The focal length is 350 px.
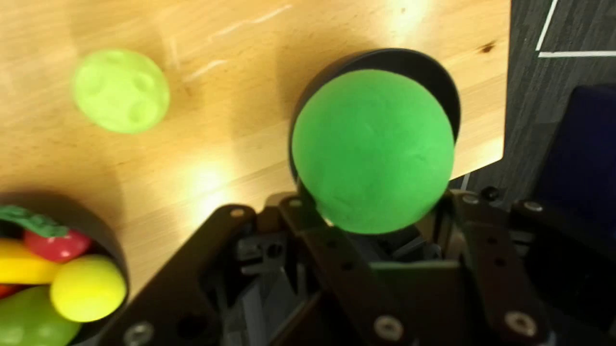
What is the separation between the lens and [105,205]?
35.3 centimetres

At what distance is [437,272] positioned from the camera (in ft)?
0.30

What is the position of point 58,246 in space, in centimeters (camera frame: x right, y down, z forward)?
(-21.1, 6.0, 29.8)

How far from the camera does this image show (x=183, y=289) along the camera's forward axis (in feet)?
0.28

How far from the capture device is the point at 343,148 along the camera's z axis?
4.98 inches

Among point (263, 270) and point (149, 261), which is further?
point (149, 261)

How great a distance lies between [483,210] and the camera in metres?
0.12

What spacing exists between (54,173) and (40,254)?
7.3 cm

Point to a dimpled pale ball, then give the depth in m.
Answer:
(121, 91), 0.246 m

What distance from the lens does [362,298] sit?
2.95 inches

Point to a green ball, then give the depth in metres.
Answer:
[372,143], 0.123 metres

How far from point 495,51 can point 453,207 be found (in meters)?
0.34

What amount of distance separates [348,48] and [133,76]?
19.2 cm

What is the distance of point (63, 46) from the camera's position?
0.904ft

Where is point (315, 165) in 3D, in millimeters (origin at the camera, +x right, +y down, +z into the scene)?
(2, -4, 133)

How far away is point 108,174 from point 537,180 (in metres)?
2.10

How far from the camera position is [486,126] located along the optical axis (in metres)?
0.44

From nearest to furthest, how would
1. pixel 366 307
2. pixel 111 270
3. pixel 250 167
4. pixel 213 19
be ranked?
1. pixel 366 307
2. pixel 213 19
3. pixel 111 270
4. pixel 250 167

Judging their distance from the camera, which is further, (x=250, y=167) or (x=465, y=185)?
(x=465, y=185)

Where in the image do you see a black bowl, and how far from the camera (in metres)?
(428, 70), 0.317 metres
